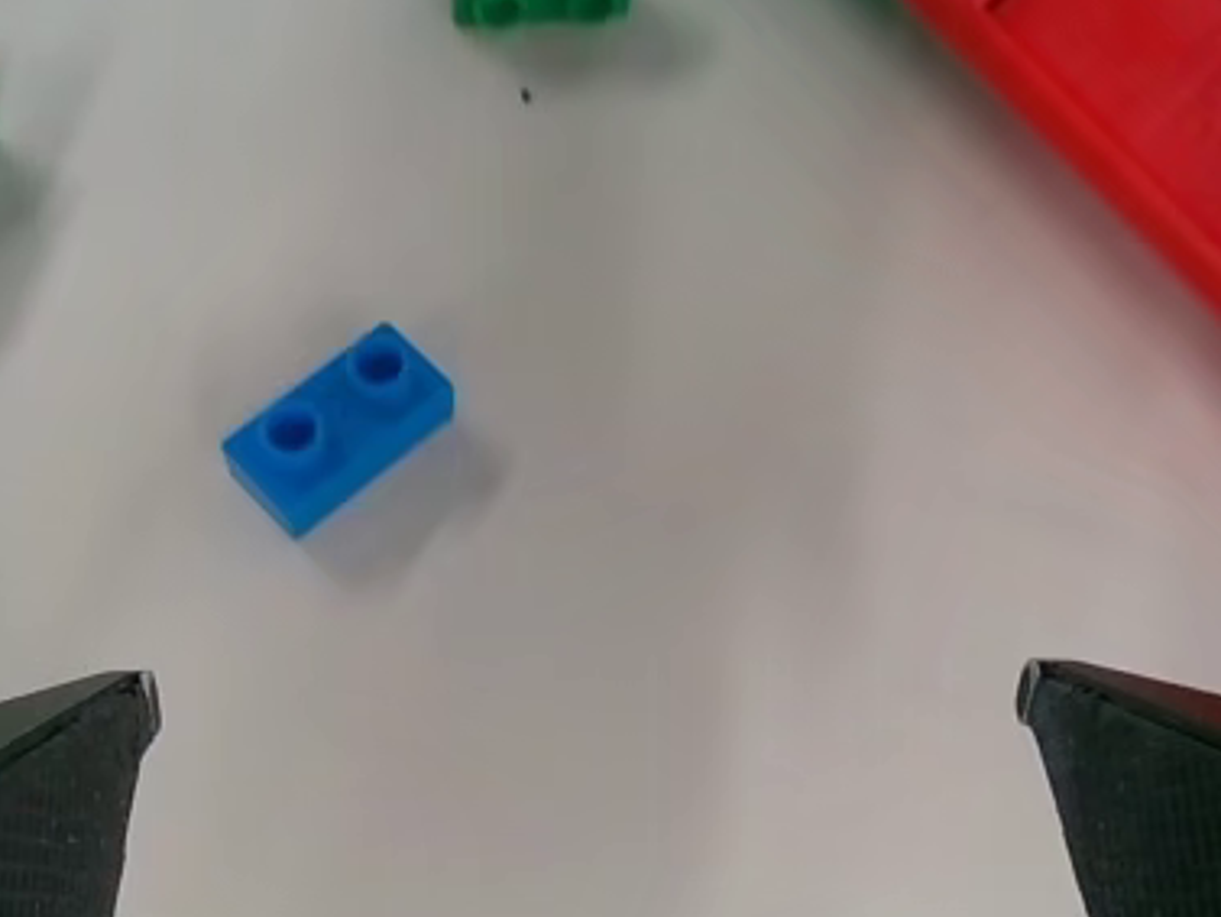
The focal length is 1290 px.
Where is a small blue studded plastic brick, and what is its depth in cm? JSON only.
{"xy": [319, 445], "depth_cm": 18.5}
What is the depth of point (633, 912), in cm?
17.4
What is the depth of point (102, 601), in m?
0.189
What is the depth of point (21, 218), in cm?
21.7
